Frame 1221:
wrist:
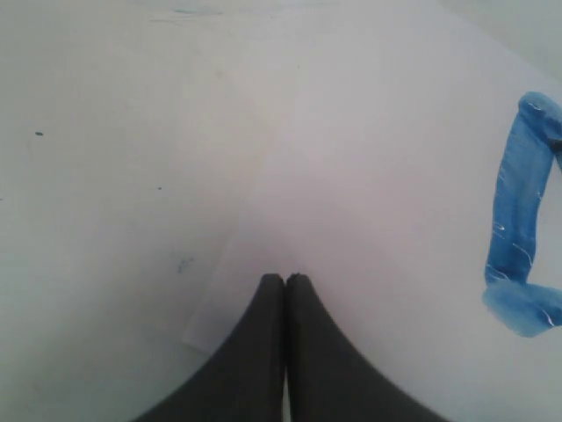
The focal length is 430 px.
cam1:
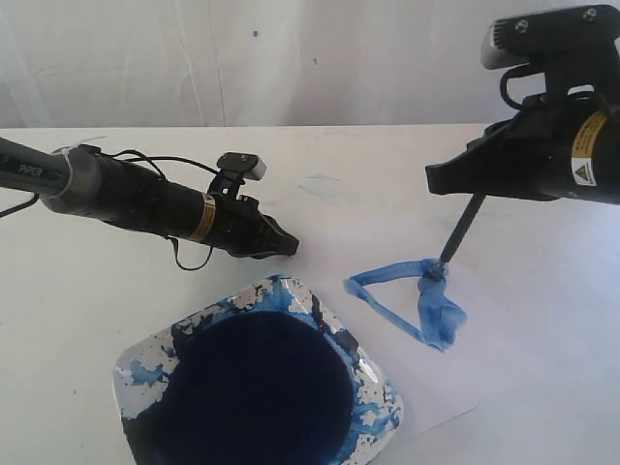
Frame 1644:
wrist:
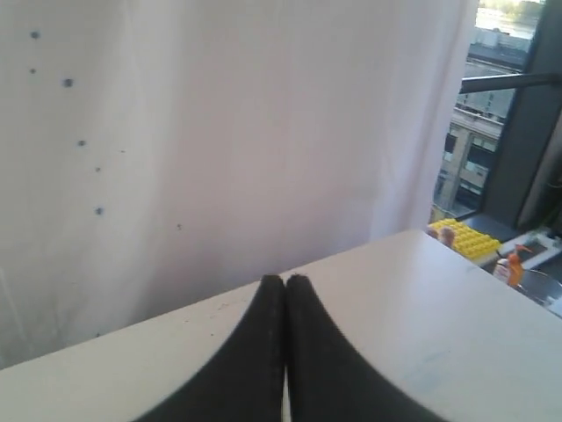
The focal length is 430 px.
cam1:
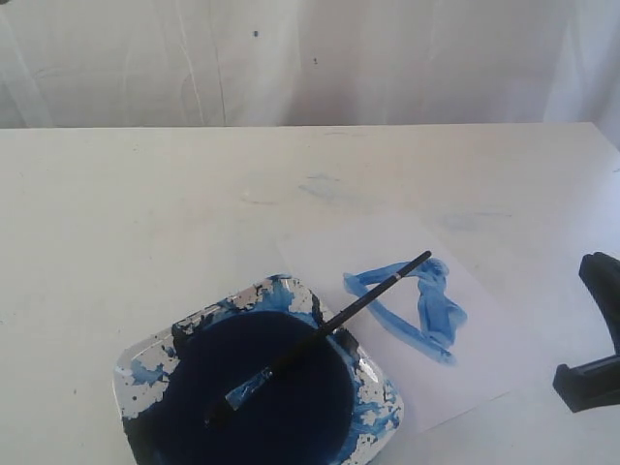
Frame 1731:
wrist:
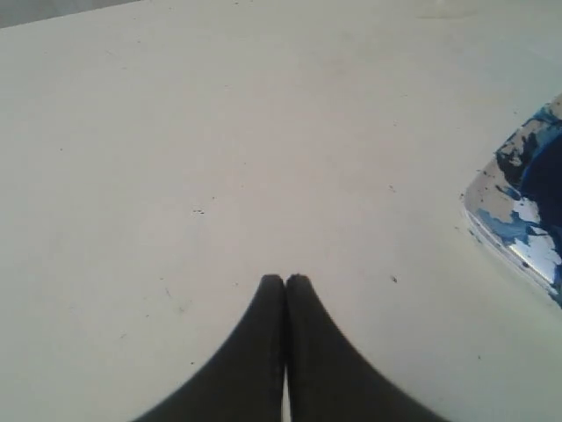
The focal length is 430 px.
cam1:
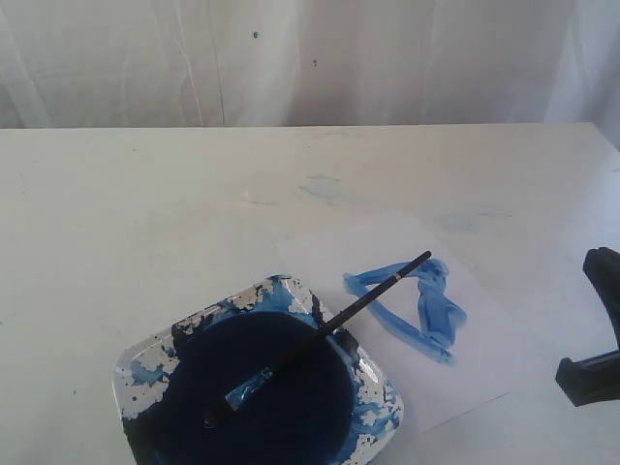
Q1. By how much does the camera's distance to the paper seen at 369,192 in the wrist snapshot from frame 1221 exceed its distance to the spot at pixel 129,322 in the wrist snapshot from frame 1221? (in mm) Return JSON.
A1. {"result_mm": 48}

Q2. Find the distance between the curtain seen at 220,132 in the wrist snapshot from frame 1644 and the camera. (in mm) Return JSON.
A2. {"result_mm": 673}

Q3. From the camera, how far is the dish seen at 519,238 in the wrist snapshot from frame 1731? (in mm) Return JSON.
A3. {"result_mm": 259}

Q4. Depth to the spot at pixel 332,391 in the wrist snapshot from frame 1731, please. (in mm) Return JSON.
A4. {"result_mm": 67}

